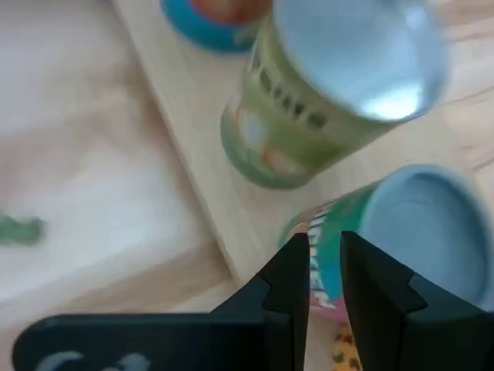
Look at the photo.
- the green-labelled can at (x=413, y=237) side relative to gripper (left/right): right
